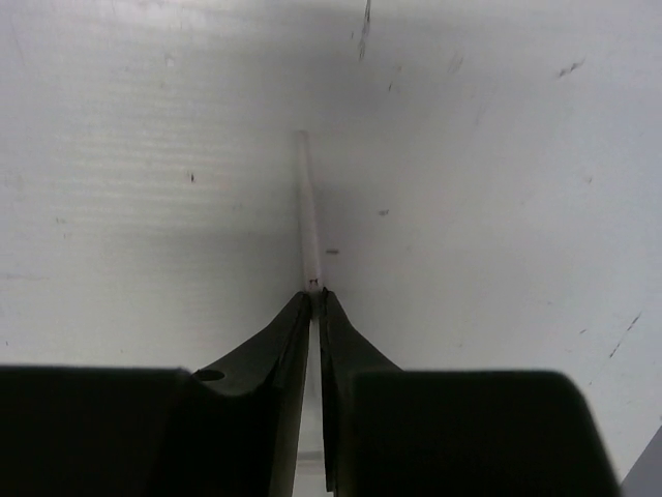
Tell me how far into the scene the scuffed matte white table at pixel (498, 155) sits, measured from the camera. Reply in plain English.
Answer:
The scuffed matte white table at pixel (498, 155) has a depth from the camera of 12.9 cm.
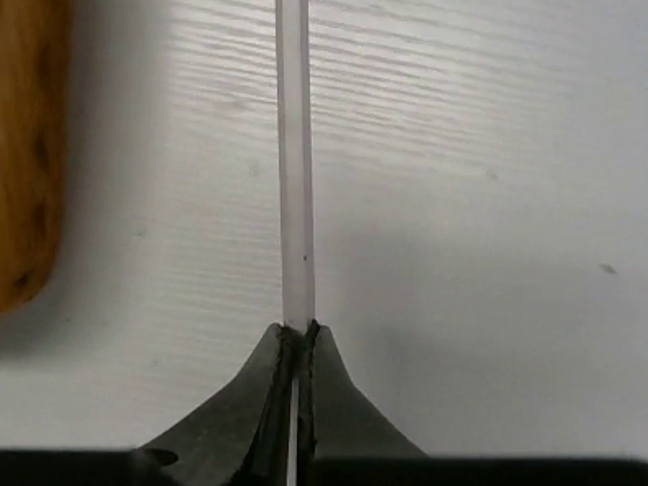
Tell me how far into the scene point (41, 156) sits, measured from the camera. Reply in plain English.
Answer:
Point (41, 156) has a depth from the camera of 20.0 cm.
